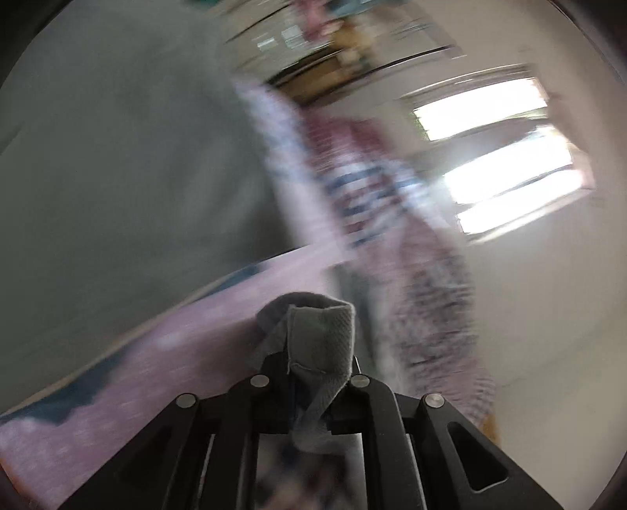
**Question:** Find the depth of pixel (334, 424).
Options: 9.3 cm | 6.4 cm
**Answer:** 6.4 cm

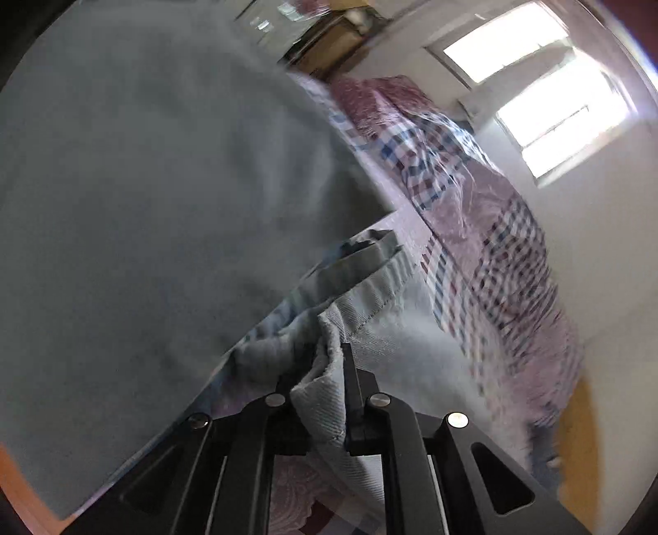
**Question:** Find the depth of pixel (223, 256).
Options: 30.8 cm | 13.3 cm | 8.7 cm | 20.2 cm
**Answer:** 8.7 cm

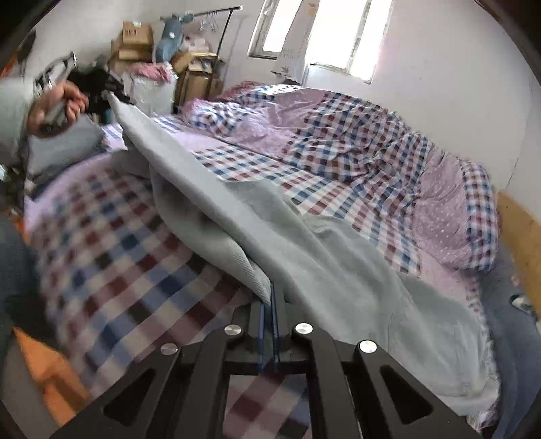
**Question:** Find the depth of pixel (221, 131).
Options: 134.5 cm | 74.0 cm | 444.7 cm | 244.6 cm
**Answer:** 74.0 cm

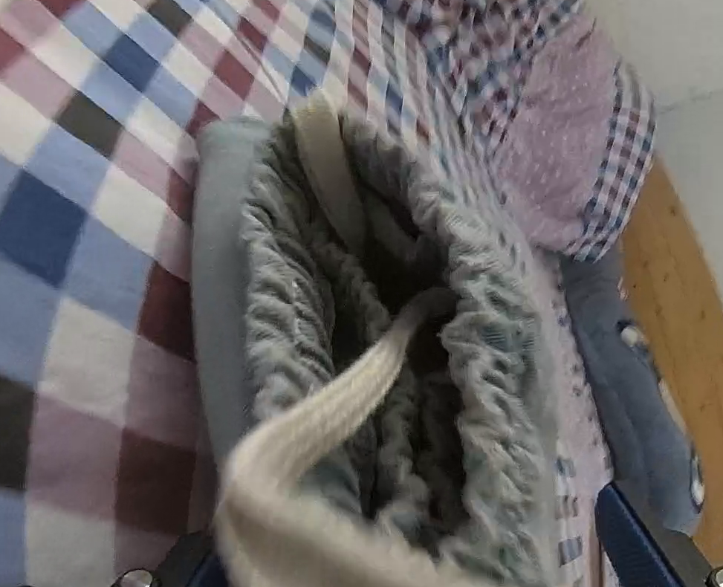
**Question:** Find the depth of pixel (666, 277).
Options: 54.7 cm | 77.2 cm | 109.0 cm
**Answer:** 109.0 cm

